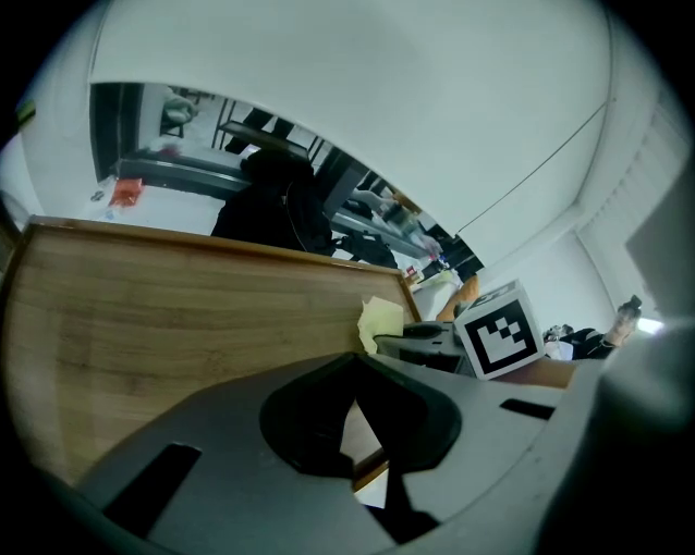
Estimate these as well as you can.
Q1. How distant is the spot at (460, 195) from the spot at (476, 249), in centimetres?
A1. 86.7 cm

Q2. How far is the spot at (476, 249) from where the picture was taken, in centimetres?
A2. 124.3 cm

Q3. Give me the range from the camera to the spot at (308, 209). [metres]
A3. 0.548 m

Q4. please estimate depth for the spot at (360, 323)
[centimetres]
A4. 22.1 cm

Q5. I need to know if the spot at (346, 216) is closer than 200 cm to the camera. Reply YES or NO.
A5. YES

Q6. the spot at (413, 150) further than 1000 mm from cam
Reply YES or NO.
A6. NO

